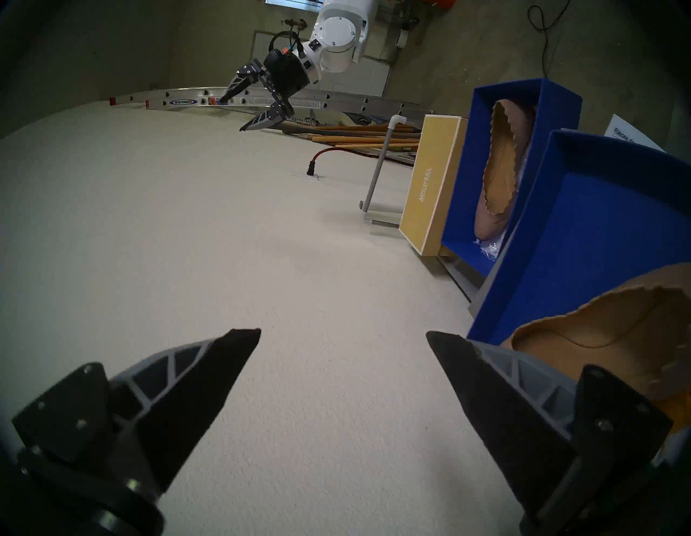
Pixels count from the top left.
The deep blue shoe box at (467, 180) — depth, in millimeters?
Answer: 482
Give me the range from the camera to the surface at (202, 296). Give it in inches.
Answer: 16.0
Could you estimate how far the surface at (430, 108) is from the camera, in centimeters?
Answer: 248.1
